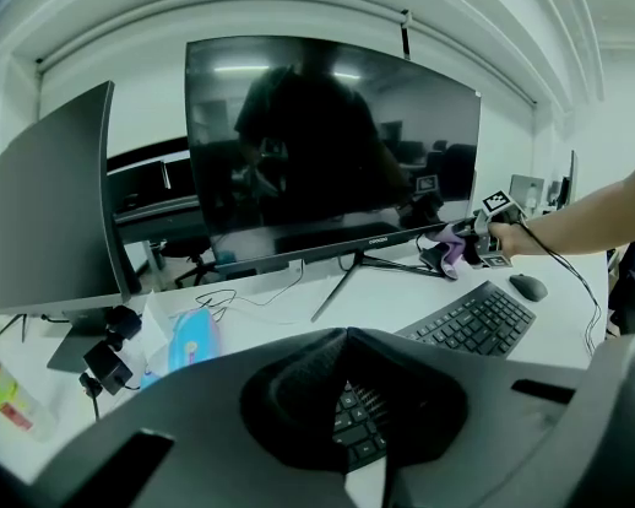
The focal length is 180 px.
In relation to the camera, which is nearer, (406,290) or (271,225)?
(271,225)

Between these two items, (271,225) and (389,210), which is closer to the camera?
(271,225)

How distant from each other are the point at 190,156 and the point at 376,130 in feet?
1.00

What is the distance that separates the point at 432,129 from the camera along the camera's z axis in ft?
0.95

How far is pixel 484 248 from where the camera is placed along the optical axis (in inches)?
11.34

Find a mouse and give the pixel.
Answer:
(528,286)

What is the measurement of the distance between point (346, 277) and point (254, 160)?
32.0 cm

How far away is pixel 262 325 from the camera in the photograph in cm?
35.5

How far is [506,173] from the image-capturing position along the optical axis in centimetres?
93.6

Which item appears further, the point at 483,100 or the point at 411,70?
the point at 483,100

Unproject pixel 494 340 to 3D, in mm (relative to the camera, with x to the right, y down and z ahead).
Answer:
(286, 155, 214)

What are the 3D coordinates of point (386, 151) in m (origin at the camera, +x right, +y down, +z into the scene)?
(0.124, -0.189, 0.294)

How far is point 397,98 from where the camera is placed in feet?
0.81

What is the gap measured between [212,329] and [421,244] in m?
0.63

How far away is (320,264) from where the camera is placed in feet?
1.76

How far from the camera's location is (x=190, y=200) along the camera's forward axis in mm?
665

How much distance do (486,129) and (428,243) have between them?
41.23 inches

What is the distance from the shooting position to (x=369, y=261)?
0.49 metres
